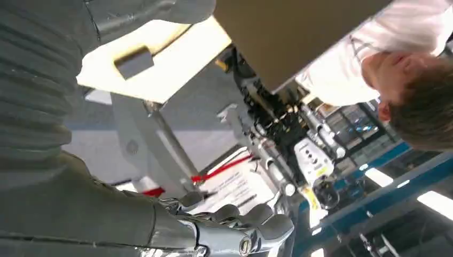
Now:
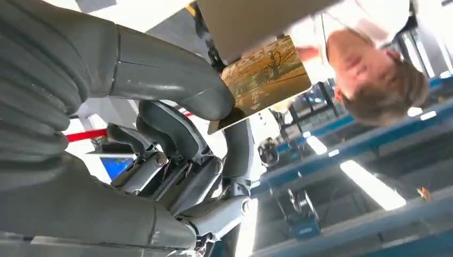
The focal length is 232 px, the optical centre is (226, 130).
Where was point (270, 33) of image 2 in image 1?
[320, 49]
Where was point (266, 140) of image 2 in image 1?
[320, 178]
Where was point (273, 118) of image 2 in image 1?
[323, 154]
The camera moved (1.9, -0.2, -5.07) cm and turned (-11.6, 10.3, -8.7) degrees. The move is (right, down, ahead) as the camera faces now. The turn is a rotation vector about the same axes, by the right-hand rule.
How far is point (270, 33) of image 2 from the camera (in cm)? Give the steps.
In image 1: (320, 49)
Lens distortion: small
Corrected for the turn = (320, 49) rotated by (11.6, -10.3, 8.7) degrees = (295, 12)
Parallax in x = 295 - 270 = 25 px
Pixels from centre = 295 - 226 = 69 px
Depth = (focal length * move right - pixels from centre * move ahead) / parallax = (232 * 1.9 - 69 * (-5.07)) / 25 = (440.8 - (-349.83)) / 25 = 790.63 / 25 = 31.6 cm
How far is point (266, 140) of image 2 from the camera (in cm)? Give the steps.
In image 1: (320, 178)
Lens distortion: small
Corrected for the turn = (320, 178) rotated by (11.6, -10.3, 8.7) degrees = (268, 139)
Parallax in x = 268 - 266 = 2 px, too small to triangulate
Depth by eye ~ 207.5 cm
